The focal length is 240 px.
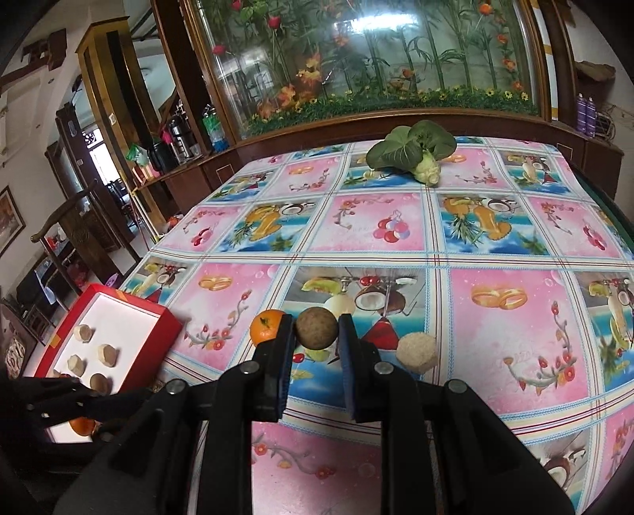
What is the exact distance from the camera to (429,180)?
293 mm

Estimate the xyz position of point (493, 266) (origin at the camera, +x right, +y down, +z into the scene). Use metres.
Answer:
(0.161, 0.005, 0.176)

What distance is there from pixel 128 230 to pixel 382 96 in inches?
147.48

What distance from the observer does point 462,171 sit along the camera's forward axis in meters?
0.319

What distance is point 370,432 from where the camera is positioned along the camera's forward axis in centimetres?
11.5

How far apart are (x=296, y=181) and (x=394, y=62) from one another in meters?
0.993

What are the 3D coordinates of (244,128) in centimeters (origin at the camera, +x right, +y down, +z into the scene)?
(-42.2, -80.2, 127.3)

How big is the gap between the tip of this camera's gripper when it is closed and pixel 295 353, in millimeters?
56

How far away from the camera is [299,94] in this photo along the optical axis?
105.0 cm

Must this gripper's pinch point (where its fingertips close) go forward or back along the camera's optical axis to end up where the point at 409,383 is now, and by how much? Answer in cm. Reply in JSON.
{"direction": "back", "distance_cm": 5.8}

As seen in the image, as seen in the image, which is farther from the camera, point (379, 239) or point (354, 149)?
point (354, 149)

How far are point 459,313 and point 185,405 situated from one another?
0.179 metres

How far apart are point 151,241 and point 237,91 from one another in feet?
5.217

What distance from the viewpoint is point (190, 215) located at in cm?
43.8

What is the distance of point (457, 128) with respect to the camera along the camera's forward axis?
2.860 ft

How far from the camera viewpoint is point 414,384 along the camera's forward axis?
0.231 feet

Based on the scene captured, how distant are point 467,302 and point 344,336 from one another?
119 millimetres

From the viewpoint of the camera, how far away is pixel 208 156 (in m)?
1.298

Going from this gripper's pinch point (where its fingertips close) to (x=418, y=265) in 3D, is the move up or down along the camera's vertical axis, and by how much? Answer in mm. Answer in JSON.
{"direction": "up", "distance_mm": 33}

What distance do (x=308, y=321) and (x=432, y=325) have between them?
0.101 m

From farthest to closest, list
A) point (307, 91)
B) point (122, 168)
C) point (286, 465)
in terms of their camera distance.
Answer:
point (122, 168)
point (307, 91)
point (286, 465)

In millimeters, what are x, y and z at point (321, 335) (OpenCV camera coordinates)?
(3, 35, 110)

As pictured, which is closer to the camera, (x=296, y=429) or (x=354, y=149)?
(x=296, y=429)

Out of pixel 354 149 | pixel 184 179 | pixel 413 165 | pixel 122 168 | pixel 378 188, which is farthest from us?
pixel 122 168

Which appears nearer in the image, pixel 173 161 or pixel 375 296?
pixel 375 296

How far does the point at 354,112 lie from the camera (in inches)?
41.33

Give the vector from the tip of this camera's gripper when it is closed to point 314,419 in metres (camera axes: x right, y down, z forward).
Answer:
(-0.001, 0.063, 0.001)
